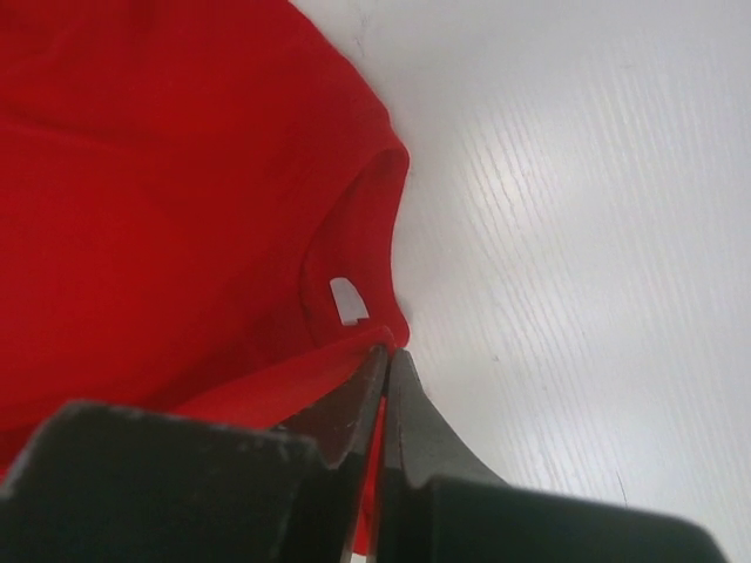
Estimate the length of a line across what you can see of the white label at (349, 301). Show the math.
Physical span ≈ 3.0 cm
Endpoints: (341, 277), (356, 322)
Apparent span = √((356 − 341)² + (322 − 277)²) = 47 px
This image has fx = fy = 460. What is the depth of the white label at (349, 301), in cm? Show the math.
Distance = focal length × physical span ÷ apparent span = 460 × 3.0 ÷ 47 = 29.4 cm
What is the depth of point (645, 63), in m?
0.251
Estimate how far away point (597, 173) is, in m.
0.269
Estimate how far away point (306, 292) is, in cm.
28.2
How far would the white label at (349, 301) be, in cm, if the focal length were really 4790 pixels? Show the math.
Distance = focal length × physical span ÷ apparent span = 4790 × 3.0 ÷ 47 = 305.7 cm
